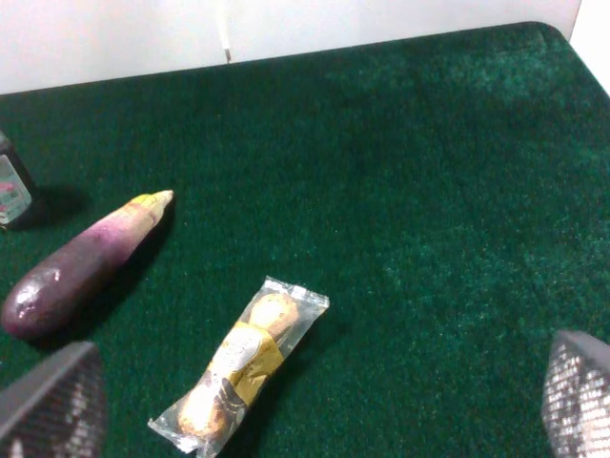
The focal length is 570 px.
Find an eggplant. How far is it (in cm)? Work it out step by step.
Location: (41, 304)
Edges: (69, 241), (108, 280)
Span in pixels = sqrt((108 - 69)**2 + (280 - 241)**2) = 55 px
Actual span ~ 4.3 cm
Distance from the camera = focal length * actual span / span in pixels = 570 * 4.3 / 55 = 44.6 cm
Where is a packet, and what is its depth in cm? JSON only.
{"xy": [202, 420], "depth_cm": 35.7}
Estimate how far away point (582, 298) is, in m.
0.430
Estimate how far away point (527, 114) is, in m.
0.571
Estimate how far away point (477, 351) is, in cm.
40.9
